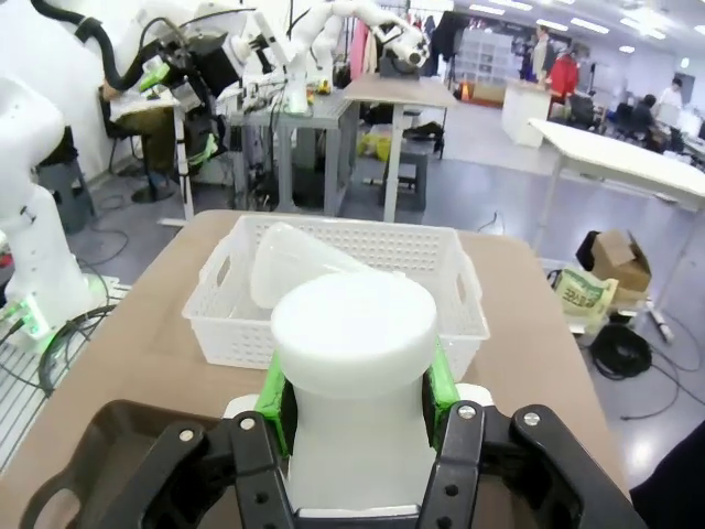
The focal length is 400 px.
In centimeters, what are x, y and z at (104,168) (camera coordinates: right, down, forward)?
(-225.4, -96.2, 303.9)

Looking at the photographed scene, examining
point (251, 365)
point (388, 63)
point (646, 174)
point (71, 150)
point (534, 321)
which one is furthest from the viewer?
point (388, 63)

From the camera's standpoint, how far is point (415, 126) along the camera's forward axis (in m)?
3.882

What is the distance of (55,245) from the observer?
1.782ft

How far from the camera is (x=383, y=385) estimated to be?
4.25 inches

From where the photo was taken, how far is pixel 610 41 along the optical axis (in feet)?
14.583

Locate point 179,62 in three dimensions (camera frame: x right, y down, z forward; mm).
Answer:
(-176, -215, 338)

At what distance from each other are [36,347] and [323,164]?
7.455 ft

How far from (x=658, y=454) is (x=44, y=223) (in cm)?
193.7

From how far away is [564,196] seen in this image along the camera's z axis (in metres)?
3.159

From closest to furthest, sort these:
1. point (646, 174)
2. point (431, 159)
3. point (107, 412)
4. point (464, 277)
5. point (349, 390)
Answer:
point (349, 390), point (107, 412), point (464, 277), point (646, 174), point (431, 159)

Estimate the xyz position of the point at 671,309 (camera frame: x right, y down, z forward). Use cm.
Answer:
(190.0, 20.6, 185.0)

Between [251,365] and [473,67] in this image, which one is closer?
[251,365]

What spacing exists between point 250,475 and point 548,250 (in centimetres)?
257.9

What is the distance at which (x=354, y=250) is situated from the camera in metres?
0.523

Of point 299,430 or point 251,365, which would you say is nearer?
point 299,430

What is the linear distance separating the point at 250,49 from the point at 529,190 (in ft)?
10.679

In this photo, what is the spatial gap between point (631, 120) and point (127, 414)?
20.817ft

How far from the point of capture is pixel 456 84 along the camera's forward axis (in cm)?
561.5

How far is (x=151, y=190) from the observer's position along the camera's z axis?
267.4 centimetres

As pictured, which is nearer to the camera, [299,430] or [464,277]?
[299,430]

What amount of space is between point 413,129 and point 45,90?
3.209 metres

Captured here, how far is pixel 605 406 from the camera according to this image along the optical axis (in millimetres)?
1330
